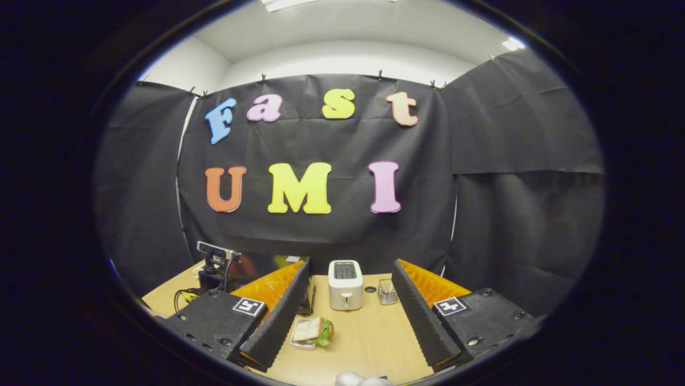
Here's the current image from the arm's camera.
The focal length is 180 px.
What's the depth to the toaster @ column 345, row 292 (centimetres)? Round it. Tell me briefly.
Maybe 52 cm.
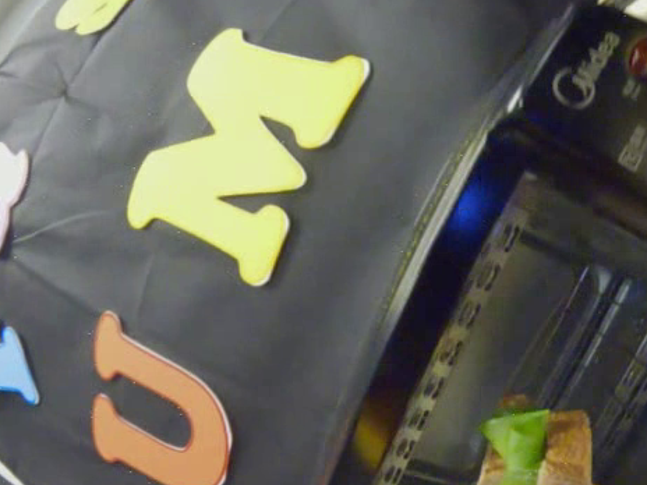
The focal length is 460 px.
What's the depth to the surface at column 241, row 109 (centimetres)? Round it. Tell me briefly.
Maybe 61 cm.
